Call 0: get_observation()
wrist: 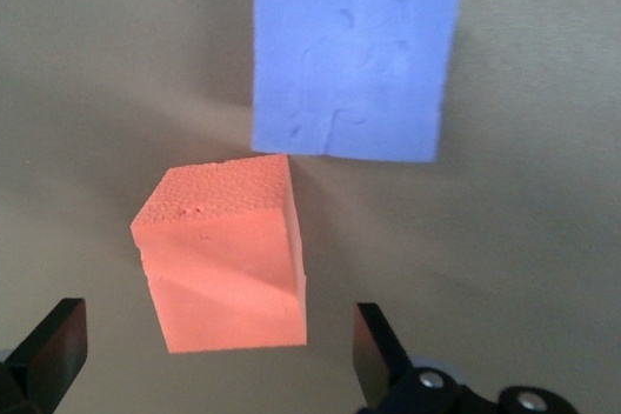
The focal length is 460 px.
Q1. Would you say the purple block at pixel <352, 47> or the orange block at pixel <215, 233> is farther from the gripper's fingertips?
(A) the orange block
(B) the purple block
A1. B

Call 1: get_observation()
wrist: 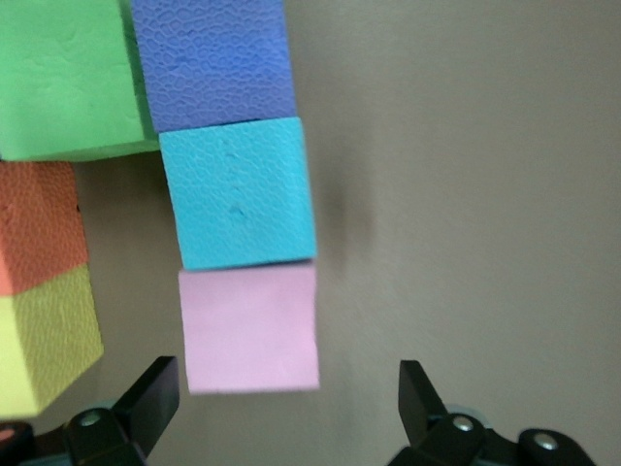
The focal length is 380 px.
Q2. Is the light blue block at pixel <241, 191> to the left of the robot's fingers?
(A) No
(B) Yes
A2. B

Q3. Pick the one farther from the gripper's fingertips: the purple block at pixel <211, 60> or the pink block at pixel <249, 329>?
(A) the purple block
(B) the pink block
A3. A

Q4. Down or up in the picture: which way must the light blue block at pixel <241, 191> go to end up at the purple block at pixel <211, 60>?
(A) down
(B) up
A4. B

